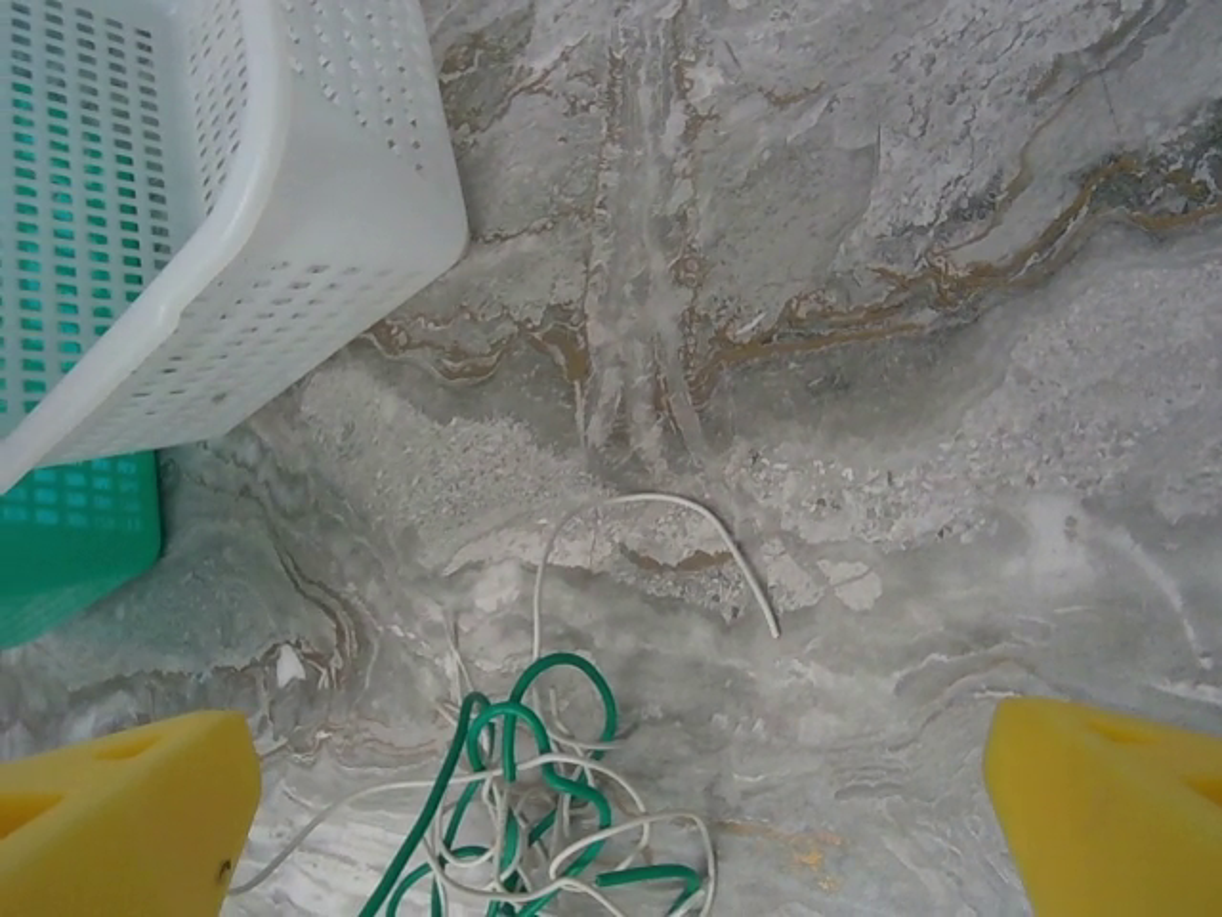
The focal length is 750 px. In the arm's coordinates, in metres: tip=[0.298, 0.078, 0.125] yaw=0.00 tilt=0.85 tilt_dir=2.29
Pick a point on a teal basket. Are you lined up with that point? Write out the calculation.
Teal basket: at (67, 516)
Where the gripper would land if it went straight down: (894, 659)
Offset right in the picture ~ -0.370 m
Offset up in the picture ~ 0.055 m
Picture right, in the arm's axes = (cos(yaw), sin(yaw)) = (cos(0.00), sin(0.00)) = (1.000, 0.000)
Picture up, in the arm's axes = (-sin(yaw), cos(yaw)) = (0.000, 1.000)
Move = offset right * picture right + offset up * picture up = -0.370 * (1.000, 0.000) + 0.055 * (0.000, 1.000) = (-0.370, 0.055) m
Target = tip + move = (0.298, 0.078) + (-0.370, 0.055) = (-0.072, 0.133) m
Length of the move = sqrt((-0.370)**2 + 0.055**2) = 0.374 m
Lined up (within 0.02 m)? 0.374 >= 0.02, so no
